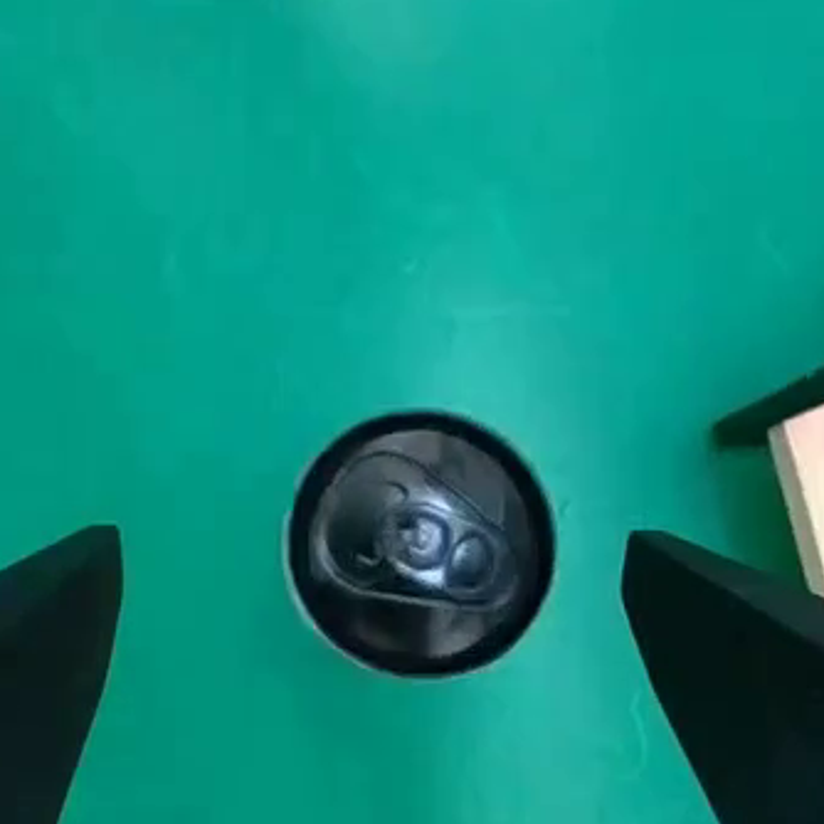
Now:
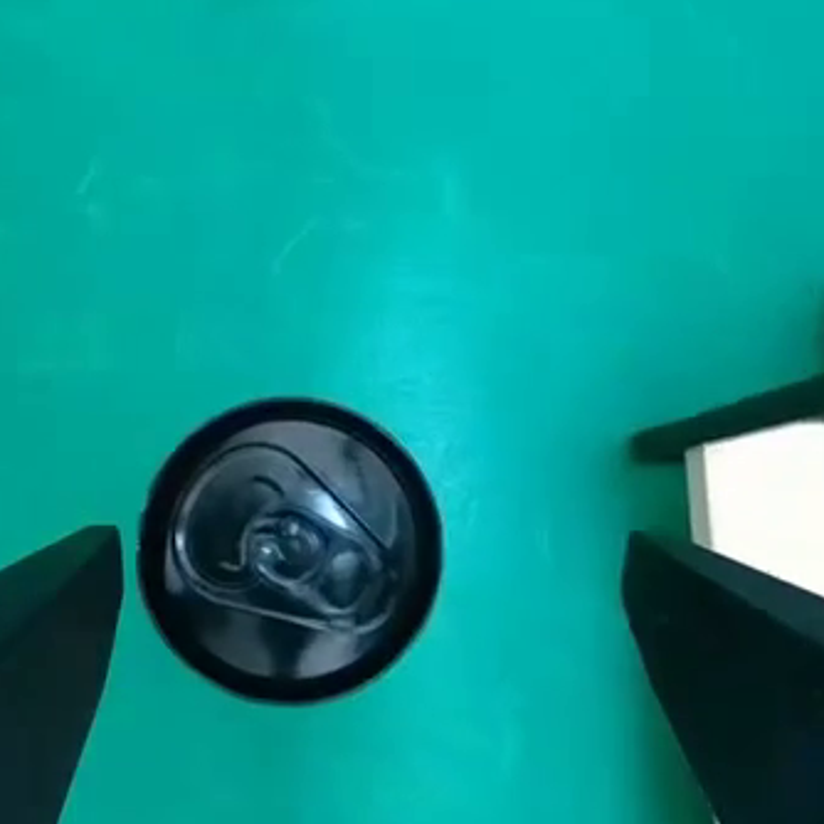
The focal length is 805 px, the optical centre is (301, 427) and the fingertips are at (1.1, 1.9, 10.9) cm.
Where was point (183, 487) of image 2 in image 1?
[323, 493]
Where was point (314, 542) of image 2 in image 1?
[440, 534]
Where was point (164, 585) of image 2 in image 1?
[317, 582]
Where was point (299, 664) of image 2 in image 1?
[433, 642]
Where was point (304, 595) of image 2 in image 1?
[433, 581]
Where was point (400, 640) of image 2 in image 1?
[526, 616]
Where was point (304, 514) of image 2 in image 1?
[429, 509]
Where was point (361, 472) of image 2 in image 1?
[474, 468]
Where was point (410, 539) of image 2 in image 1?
[524, 522]
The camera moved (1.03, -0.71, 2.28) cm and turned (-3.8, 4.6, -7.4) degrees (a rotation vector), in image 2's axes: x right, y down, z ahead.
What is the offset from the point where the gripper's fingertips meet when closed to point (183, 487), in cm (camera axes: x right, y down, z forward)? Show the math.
Same point in image 1: (323, 493)
Lens distortion: small
With the camera's turn undone = (323, 493) rotated by (3.8, -4.6, 7.4) degrees = (253, 438)
Shift in x = 253 - 183 = 70 px
Pixels from centre = 253 - 301 = -48 px
Depth = (focal length * move right - pixels from centre * move ahead) / shift = (805 * 1.03 - (-48) * 2.28) / 70 = (829.15 - (-109.44)) / 70 = 938.59 / 70 = 13.4 cm
Right of the camera = (x - centre x) * depth / focal length = (183 - 301) * 13.4 / 805 = -2.0 cm
Down from the camera = (y - centre y) * depth / focal length = (487 - 427) * 13.4 / 805 = 1.0 cm
From the fingertips = (right, down, depth) - fingertips = (-2.0, 1.0, 13.4) - (1.1, 1.9, 10.9) = (-3.1, -0.9, 2.5) cm
Between the fingers? no
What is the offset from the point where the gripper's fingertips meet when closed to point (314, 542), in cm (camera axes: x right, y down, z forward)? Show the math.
Same point in image 1: (440, 534)
Lens distortion: small
With the camera's turn undone = (440, 534) rotated by (3.8, -4.6, 7.4) degrees = (362, 492)
Shift in y = 492 - 542 = -50 px
Pixels from centre = 492 - 427 = 65 px
Depth = (focal length * move down - pixels from centre * move ahead) / shift = (805 * (-0.71) - 65 * 2.28) / (-50) = (-571.55 - 148.2) / (-50) = -719.75 / (-50) = 14.4 cm
Right of the camera = (x - centre x) * depth / focal length = (314 - 301) * 14.4 / 805 = 0.2 cm
Down from the camera = (y - centre y) * depth / focal length = (542 - 427) * 14.4 / 805 = 2.1 cm
From the fingertips = (right, down, depth) - fingertips = (0.2, 2.1, 14.4) - (1.1, 1.9, 10.9) = (-0.9, 0.2, 3.5) cm
Between the fingers? no
